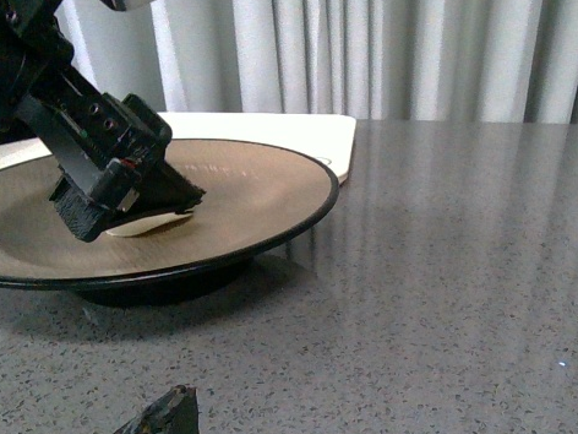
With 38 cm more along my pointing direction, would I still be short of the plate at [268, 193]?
No.
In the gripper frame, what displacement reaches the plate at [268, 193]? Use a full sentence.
Measured from the fingertips in gripper coordinates, the plate at [268, 193] lies 2.4 in to the left, 1.5 in down and 9.6 in forward.
